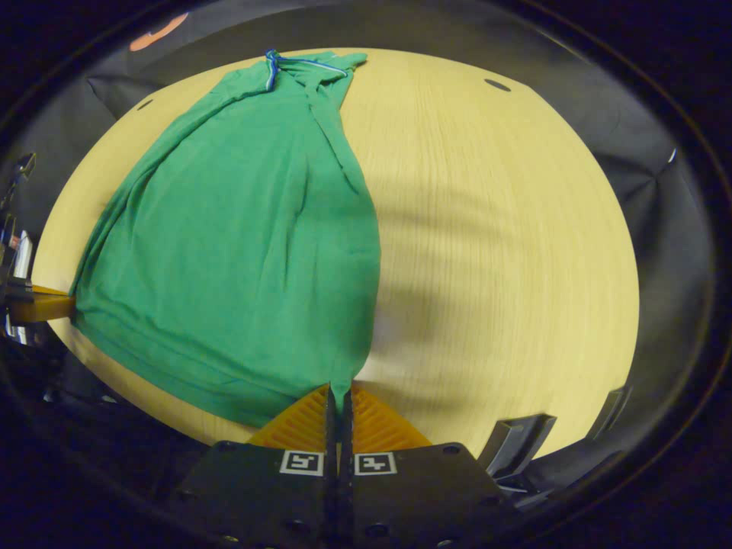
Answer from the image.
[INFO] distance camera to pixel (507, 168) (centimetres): 18.3
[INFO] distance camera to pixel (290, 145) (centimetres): 17.7
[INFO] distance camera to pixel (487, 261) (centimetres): 15.4
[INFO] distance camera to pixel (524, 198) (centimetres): 17.3
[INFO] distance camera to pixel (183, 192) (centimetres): 15.8
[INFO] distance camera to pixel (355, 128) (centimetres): 19.0
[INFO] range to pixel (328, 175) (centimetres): 16.6
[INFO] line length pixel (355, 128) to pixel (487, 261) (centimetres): 17.5
